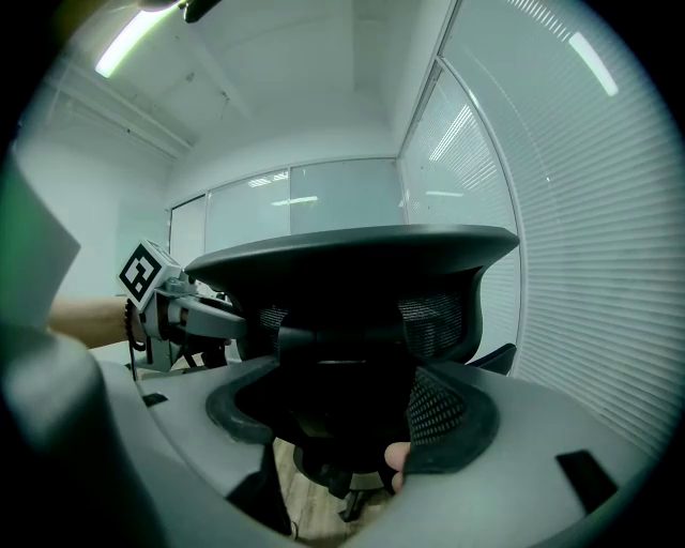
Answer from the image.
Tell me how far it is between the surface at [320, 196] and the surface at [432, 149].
roughly 119.0 cm
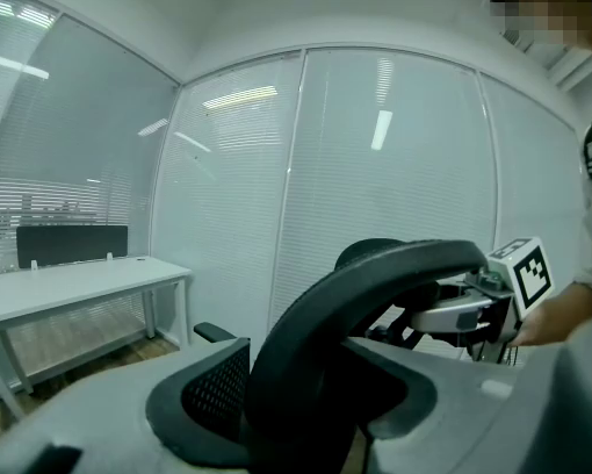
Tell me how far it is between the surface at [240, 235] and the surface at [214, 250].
roughly 23.0 cm
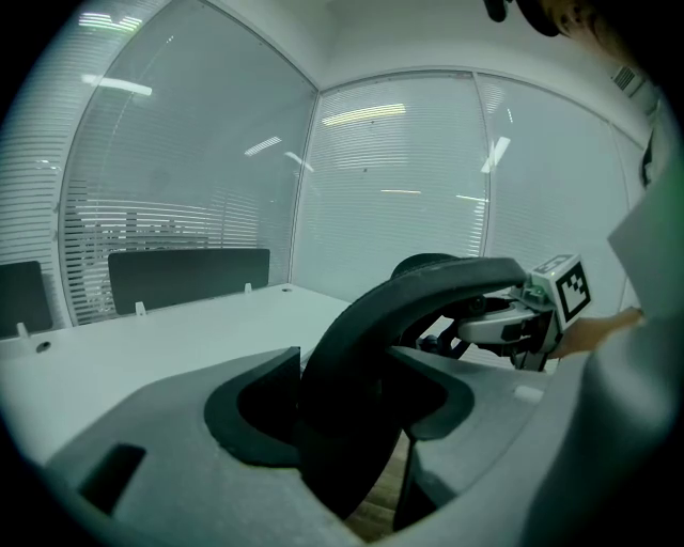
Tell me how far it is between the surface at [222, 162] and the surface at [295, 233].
roughly 64.7 cm
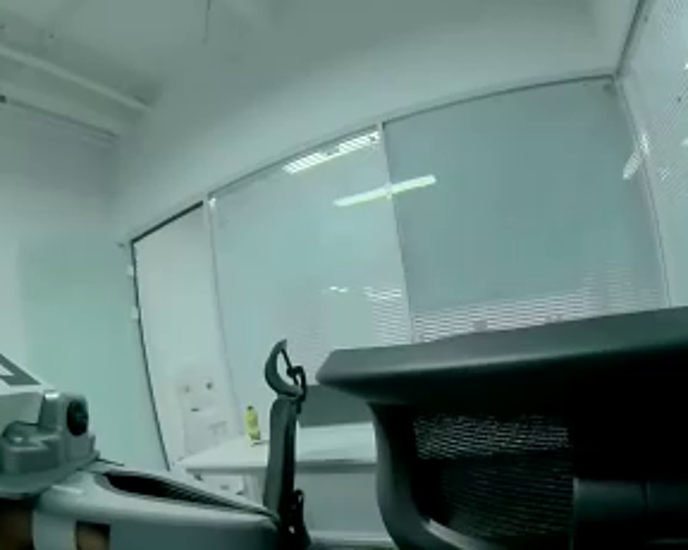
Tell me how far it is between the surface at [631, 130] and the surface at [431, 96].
roughly 106.2 cm
